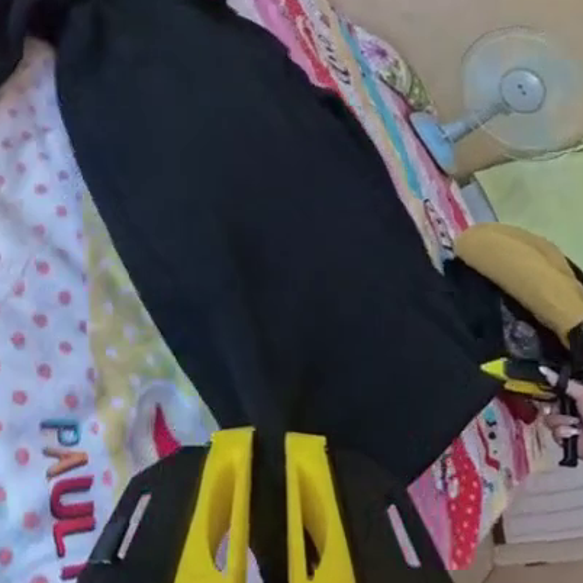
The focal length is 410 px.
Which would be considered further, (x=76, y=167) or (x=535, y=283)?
(x=535, y=283)

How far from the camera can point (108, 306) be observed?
26.3 centimetres

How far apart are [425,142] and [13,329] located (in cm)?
150.7

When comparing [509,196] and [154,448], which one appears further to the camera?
[509,196]

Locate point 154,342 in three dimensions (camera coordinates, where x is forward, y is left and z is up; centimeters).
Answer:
(27.6, 9.5, -3.2)

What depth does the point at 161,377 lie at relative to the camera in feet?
0.869

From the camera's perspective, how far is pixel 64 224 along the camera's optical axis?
0.878 ft

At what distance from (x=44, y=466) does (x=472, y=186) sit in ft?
8.677

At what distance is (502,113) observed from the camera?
1.381 m

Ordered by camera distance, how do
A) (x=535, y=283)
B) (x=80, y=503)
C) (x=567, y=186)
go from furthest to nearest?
(x=567, y=186) > (x=535, y=283) > (x=80, y=503)

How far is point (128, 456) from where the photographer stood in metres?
0.219

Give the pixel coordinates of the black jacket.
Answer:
[254,228]

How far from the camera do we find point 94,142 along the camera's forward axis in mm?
286

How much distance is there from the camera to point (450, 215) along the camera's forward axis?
1278mm

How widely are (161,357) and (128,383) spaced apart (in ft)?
0.111

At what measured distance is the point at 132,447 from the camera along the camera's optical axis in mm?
223

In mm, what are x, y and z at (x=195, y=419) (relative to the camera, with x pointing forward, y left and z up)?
(264, 66, -85)

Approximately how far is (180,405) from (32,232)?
15.5cm
